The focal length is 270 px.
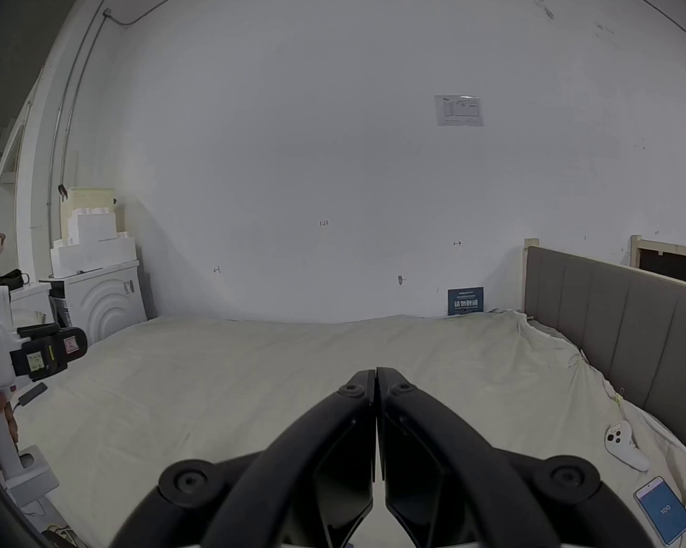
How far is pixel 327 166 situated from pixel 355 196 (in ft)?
0.640

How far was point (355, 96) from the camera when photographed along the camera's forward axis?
107.4 centimetres

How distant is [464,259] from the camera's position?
112.5 cm

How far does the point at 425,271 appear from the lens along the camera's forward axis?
1171 mm

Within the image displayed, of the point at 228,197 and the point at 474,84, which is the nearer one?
the point at 474,84

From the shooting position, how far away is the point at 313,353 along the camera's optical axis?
0.923 metres

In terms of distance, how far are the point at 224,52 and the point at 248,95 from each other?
0.445 m

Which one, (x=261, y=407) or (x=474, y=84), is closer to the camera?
(x=261, y=407)

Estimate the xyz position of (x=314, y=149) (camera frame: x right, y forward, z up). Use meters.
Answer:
(-0.150, 1.162, 0.586)

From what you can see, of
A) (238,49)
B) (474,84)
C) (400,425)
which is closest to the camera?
(400,425)

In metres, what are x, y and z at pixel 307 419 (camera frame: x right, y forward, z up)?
(-0.012, 0.073, -0.044)

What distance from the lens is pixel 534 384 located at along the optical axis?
52.1cm

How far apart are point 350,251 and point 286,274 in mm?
339

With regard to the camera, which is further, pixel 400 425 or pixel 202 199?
pixel 202 199

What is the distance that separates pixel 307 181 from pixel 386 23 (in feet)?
3.170

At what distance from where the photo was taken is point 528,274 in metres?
0.951

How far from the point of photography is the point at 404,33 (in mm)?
949

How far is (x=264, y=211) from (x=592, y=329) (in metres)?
1.409

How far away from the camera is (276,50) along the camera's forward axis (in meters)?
1.088

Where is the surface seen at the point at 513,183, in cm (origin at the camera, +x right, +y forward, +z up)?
(78.8, 100.9, 41.7)

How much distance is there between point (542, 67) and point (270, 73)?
4.855 feet

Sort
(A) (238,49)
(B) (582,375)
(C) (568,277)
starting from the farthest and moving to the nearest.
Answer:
1. (A) (238,49)
2. (C) (568,277)
3. (B) (582,375)

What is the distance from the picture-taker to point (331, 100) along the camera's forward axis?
1.099m
